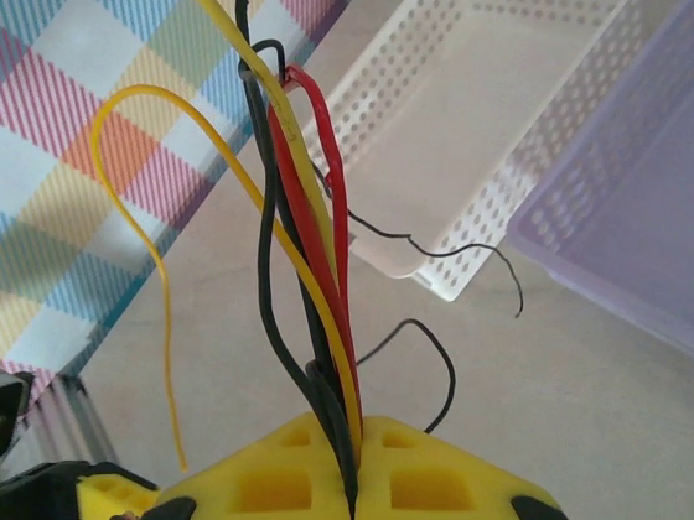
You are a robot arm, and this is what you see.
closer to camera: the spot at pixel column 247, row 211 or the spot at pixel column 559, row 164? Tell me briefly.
The spot at pixel column 559, row 164 is nearer the lens.
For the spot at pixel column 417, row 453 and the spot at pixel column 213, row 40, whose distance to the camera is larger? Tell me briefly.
Farther: the spot at pixel column 213, row 40
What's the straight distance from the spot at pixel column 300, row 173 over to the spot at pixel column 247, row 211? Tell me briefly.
I'd say 21.2 in.
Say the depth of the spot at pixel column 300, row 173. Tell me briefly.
Somewhere near 3.2 in.
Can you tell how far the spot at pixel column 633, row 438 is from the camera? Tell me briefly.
That's 11.7 in.
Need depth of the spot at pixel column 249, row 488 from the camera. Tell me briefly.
It's about 2.7 in away.
